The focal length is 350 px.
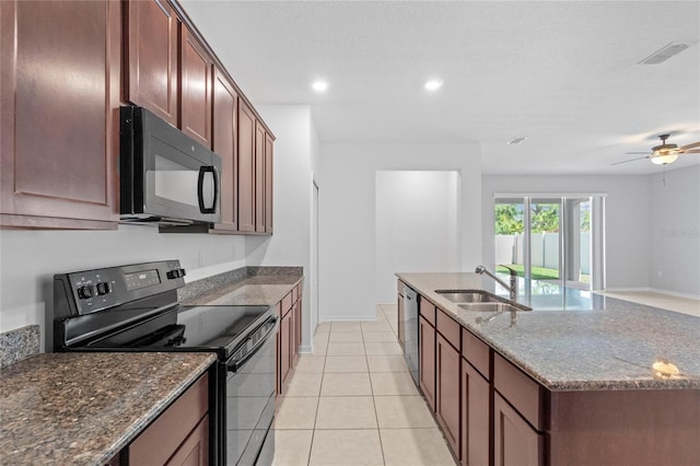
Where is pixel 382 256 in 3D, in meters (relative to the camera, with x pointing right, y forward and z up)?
(0.63, 6.85, -0.46)

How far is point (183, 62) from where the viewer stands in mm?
1716

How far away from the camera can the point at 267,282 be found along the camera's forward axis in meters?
3.20

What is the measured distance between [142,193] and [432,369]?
6.72 feet

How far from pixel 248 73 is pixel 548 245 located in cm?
763

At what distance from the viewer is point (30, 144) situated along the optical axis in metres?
0.86

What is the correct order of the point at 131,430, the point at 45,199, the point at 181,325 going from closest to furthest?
the point at 131,430, the point at 45,199, the point at 181,325

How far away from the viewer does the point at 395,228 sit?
686 cm

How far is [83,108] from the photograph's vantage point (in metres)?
1.03

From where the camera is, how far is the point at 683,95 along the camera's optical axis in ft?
11.8

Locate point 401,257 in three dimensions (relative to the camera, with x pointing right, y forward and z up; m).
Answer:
(1.03, 6.89, -0.49)

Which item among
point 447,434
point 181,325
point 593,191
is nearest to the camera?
point 181,325

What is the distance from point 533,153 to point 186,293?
19.7 ft

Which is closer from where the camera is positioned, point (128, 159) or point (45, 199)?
point (45, 199)

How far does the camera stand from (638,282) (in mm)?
8180

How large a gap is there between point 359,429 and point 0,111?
2.39m

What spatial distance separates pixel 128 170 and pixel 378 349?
3.37 meters

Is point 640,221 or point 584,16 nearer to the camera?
point 584,16

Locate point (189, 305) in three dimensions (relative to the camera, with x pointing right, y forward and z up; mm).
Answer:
(-960, 2092, -436)

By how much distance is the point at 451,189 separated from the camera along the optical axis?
264 inches

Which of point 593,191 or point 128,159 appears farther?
point 593,191

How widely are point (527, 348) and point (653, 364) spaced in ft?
1.14

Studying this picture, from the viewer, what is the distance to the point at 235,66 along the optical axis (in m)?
3.02
